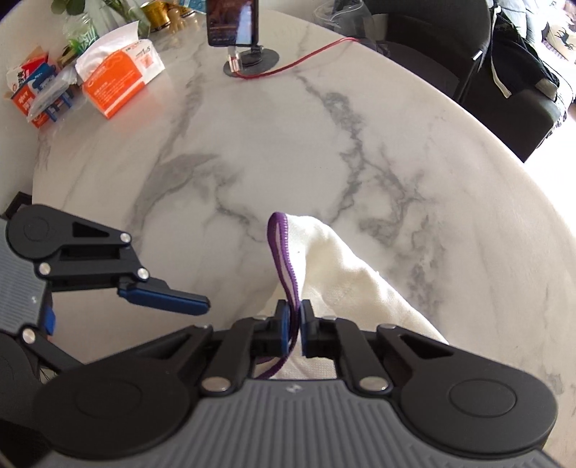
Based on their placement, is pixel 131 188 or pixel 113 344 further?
pixel 131 188

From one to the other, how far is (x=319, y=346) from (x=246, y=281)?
134 mm

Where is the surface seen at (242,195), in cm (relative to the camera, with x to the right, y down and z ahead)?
(-5.1, -4.3, 24.7)

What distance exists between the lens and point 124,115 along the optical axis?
32.7cm

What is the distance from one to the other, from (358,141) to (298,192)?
0.086 metres

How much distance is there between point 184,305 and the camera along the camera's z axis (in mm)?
153

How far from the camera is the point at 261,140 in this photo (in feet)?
0.886

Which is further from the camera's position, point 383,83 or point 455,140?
point 383,83

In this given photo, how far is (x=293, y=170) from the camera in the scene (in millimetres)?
252

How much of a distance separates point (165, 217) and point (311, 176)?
15.1cm

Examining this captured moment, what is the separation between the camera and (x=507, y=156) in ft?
0.774

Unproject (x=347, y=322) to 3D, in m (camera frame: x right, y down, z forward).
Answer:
(0.020, 0.031, 0.099)

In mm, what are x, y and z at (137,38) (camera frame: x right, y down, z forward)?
(-273, -346, 297)

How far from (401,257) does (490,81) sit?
886 mm

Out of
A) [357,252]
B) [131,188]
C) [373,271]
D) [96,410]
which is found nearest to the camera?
[96,410]

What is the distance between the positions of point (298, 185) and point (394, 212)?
0.091 metres

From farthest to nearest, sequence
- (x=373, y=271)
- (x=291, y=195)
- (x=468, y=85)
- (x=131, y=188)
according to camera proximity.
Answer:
(x=468, y=85) → (x=131, y=188) → (x=291, y=195) → (x=373, y=271)

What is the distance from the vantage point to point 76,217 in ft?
0.413

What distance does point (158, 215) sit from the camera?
25.0cm

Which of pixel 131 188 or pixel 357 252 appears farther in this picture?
pixel 131 188

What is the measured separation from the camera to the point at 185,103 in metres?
0.313

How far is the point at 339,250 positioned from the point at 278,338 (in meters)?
0.117

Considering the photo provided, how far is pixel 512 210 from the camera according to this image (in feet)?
0.697
